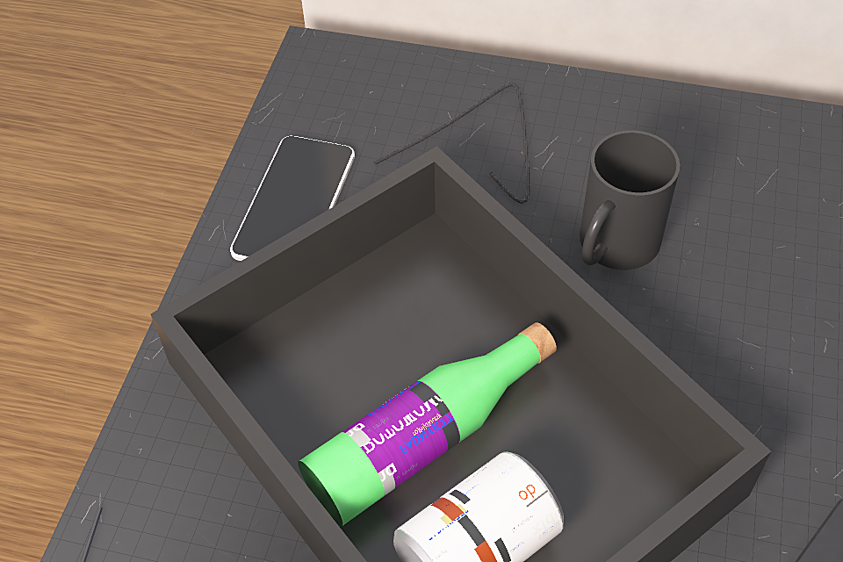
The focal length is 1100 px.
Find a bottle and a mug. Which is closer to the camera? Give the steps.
Bottle: pixel (417, 426), depth ≈ 85.2 cm
Mug: pixel (624, 212), depth ≈ 94.9 cm
Comparison: 85.2 < 94.9
Closer: bottle
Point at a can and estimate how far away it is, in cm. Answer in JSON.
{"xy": [486, 517], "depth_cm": 78.8}
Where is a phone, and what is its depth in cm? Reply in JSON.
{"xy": [292, 191], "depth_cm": 106.8}
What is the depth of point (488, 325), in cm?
97.6
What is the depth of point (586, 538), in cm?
85.4
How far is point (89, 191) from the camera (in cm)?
204.9
